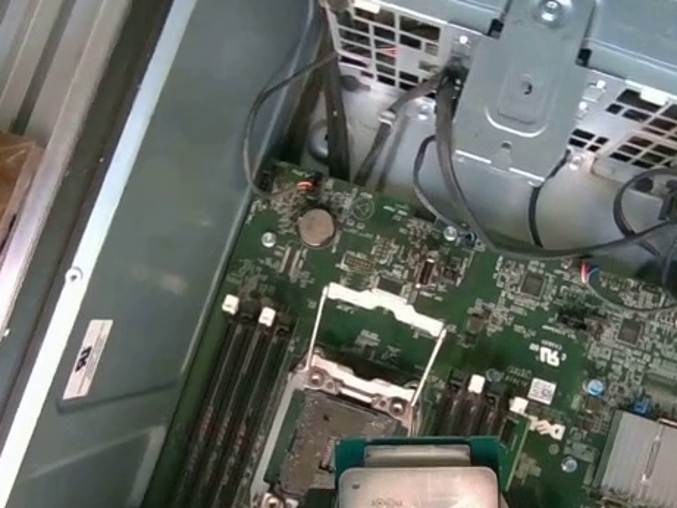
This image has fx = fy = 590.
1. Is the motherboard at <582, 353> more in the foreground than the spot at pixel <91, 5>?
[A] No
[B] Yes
[B] Yes
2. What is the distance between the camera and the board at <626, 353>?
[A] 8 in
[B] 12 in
[B] 12 in
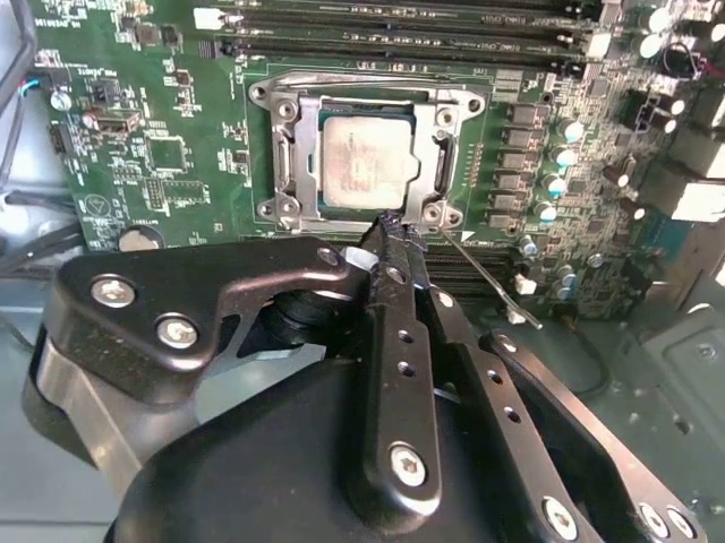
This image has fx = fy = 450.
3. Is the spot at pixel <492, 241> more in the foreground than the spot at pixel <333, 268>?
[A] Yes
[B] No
[B] No
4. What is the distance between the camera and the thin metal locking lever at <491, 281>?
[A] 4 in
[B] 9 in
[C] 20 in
[B] 9 in
